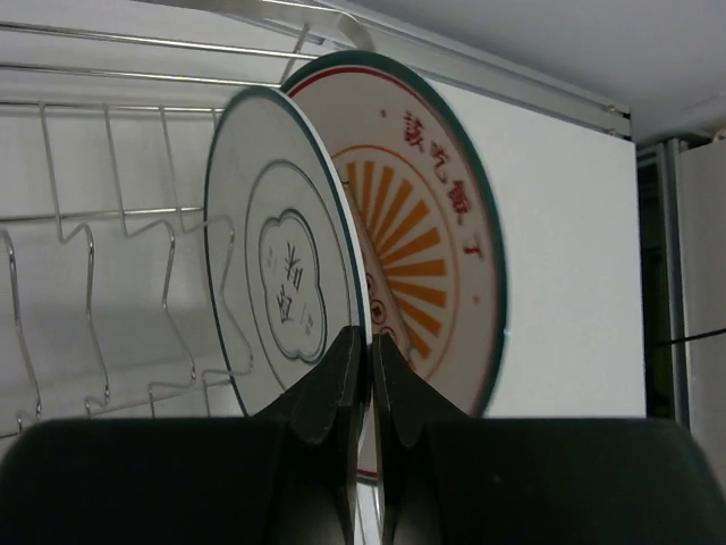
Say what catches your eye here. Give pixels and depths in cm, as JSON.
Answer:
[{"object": "back rail", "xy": [511, 85], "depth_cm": 45.7}, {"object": "dish rack", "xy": [91, 284], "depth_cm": 26.6}]

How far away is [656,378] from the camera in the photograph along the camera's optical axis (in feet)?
2.23

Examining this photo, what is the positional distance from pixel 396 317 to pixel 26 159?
238 mm

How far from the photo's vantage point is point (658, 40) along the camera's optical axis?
17.96 inches

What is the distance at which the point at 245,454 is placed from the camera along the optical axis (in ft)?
0.12

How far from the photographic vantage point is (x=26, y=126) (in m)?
0.26

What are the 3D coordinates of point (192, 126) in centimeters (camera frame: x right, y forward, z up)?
(-12.1, 29.9, 10.2)

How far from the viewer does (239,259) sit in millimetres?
227

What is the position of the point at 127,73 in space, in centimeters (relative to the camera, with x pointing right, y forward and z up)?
(-15.6, 28.2, 13.1)

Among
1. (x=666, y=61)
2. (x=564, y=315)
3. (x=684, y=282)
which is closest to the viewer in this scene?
(x=564, y=315)

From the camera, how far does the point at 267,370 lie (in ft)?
0.73

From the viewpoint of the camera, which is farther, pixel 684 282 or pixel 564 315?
pixel 684 282

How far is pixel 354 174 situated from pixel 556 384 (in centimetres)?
34.9

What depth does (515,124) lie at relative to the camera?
44.4 cm

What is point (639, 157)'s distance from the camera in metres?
0.73

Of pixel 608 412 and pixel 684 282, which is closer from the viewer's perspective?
pixel 608 412

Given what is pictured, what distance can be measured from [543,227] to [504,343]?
33.7 cm

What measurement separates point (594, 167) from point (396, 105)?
40.9 centimetres
